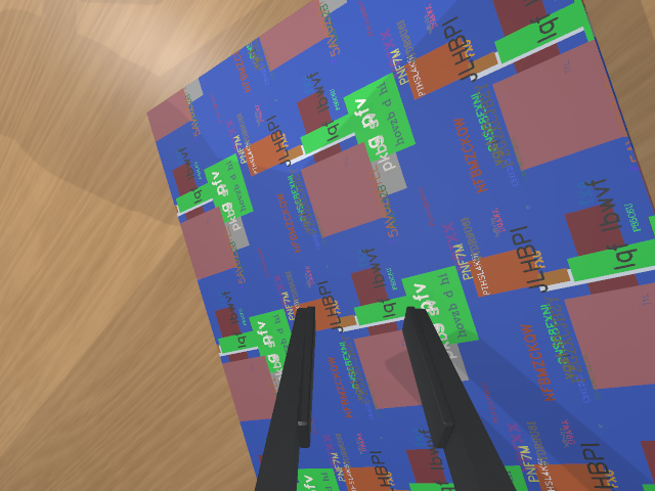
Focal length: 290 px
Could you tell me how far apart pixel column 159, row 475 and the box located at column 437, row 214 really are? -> Roughly 244 mm in a straight line.
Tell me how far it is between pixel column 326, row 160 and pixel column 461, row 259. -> Just about 58 mm.
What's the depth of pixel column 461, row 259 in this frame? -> Close to 96 mm.
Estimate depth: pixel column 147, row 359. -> Around 191 mm.
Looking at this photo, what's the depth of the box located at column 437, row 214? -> The camera is 97 mm from the box located at column 437, row 214.
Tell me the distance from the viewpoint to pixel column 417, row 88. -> The camera is 96 mm from pixel column 417, row 88.
